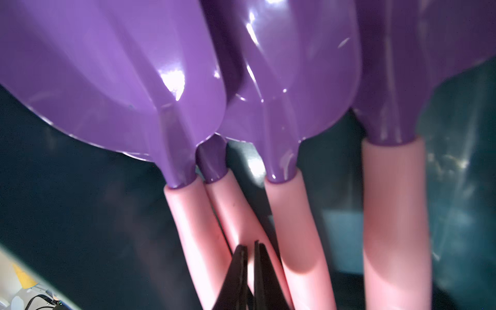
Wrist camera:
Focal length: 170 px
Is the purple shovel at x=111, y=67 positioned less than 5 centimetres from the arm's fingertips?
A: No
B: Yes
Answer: A
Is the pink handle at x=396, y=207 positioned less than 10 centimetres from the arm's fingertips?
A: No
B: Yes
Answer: B
